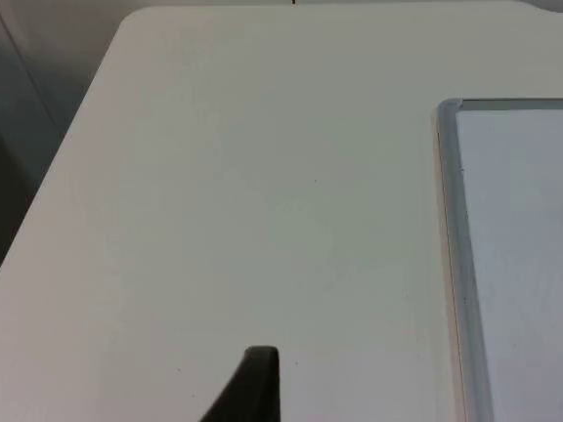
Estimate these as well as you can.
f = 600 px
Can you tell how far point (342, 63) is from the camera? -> approximately 656 millimeters
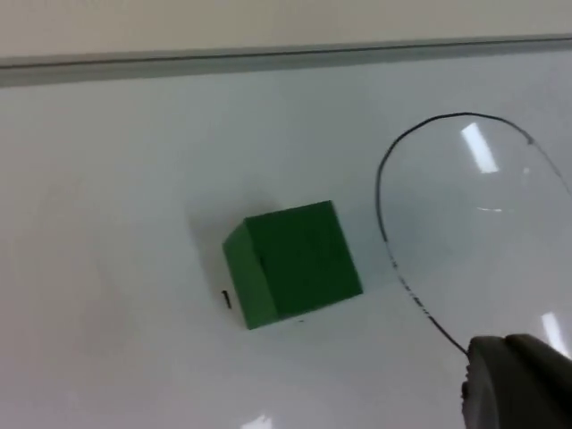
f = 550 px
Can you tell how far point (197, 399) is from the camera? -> approximately 278 millimeters
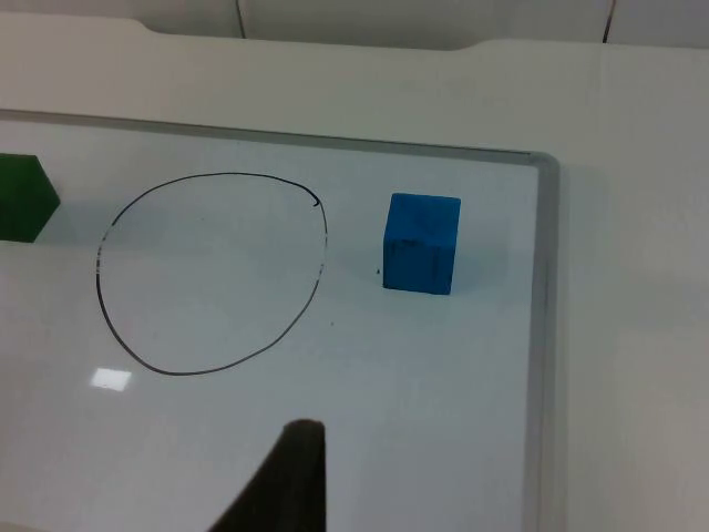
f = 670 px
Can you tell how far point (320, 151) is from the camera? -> approximately 595 millimeters
